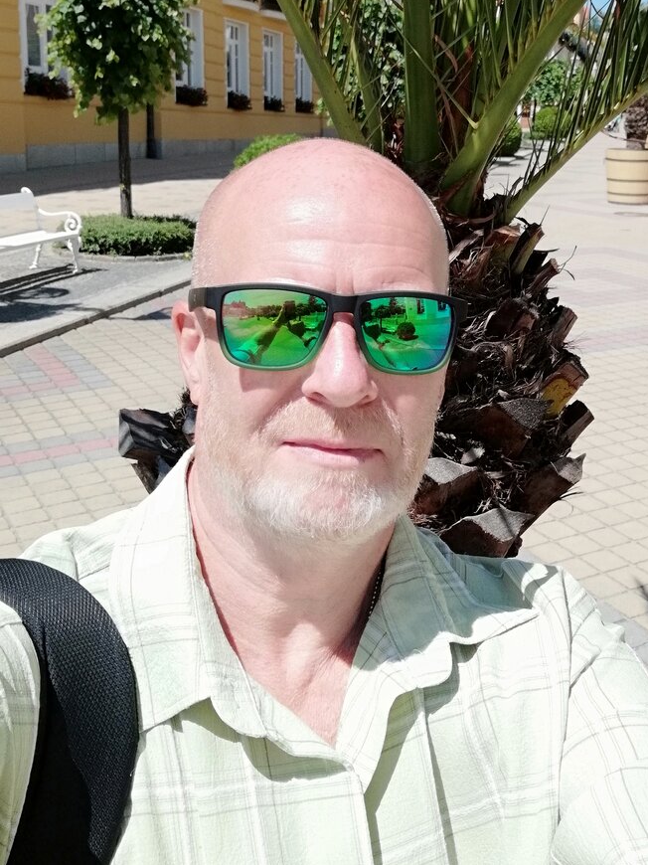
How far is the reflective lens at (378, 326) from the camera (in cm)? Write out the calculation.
Endpoints: (219, 321), (456, 332)
Physical span: about 13.0 cm
Span in the image = sqrt((456 - 219)^2 + (332 - 321)^2) = 237 px
Focal length: about 960 px
Distance = focal length * physical span / span in the image = 960 * 13.0 / 237 = 52.7 cm
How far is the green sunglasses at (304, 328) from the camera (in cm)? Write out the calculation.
Endpoints: (188, 304), (465, 311)
Physical span: about 16.7 cm
Span in the image = sqrt((465 - 188)^2 + (311 - 304)^2) = 277 px
Distance = focal length * physical span / span in the image = 960 * 16.7 / 277 = 57.9 cm
